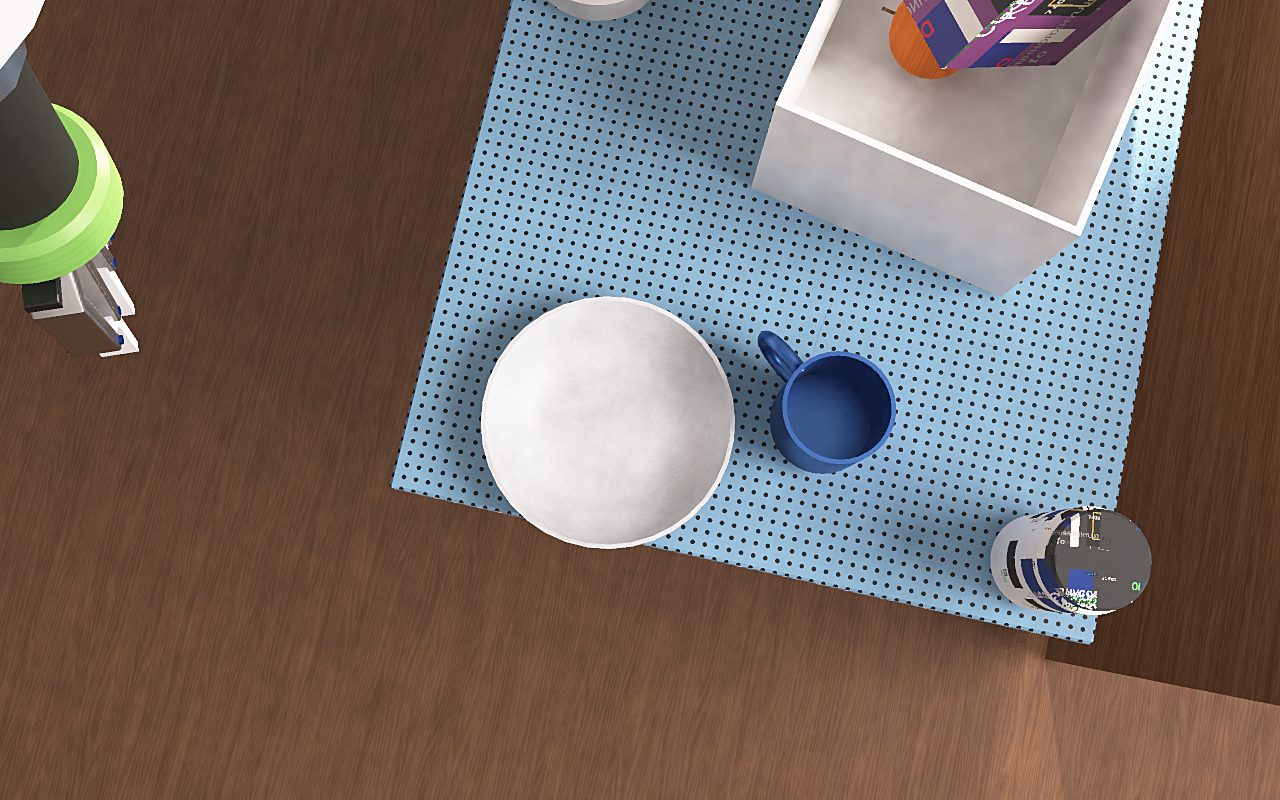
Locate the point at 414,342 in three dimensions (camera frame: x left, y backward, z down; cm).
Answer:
(30.8, -176.7, -7.9)

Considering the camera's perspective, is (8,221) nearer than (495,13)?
Yes

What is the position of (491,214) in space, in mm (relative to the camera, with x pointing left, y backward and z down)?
(110, -954, -137)

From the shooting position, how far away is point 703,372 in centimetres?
91.6

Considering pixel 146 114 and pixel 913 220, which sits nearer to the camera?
pixel 913 220

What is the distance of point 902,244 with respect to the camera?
93.1cm

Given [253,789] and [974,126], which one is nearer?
[974,126]

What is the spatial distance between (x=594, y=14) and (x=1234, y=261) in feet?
2.64

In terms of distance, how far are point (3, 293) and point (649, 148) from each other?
3.934 ft

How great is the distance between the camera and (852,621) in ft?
5.63

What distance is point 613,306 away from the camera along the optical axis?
914 mm

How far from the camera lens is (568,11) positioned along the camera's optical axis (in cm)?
96.6

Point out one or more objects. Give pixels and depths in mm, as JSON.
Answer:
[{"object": "bowl", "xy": [607, 422], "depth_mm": 929}, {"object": "jar", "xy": [1071, 561], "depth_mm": 789}]

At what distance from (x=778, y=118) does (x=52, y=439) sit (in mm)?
1307

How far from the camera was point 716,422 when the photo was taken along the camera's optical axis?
0.91 metres

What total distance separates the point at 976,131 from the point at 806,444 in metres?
0.27

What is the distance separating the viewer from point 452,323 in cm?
94.3

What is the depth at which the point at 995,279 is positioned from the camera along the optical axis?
0.92 meters
